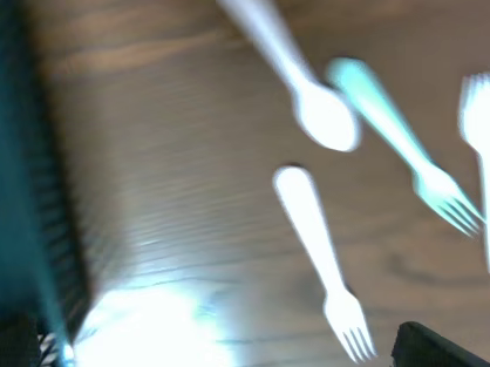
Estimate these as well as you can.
Input: The white handle at (292, 182), length end to end?
A. 5.6 cm
B. 10.6 cm
Output: B
Input: What distance separates the white handle at (292, 182) from the white fork at (485, 129)?
A. 15.4 cm
B. 8.9 cm
C. 5.1 cm
Output: A
Input: Edge to edge, how wide is the white handle at (292, 182)?
A. 2.4 cm
B. 4.6 cm
Output: A
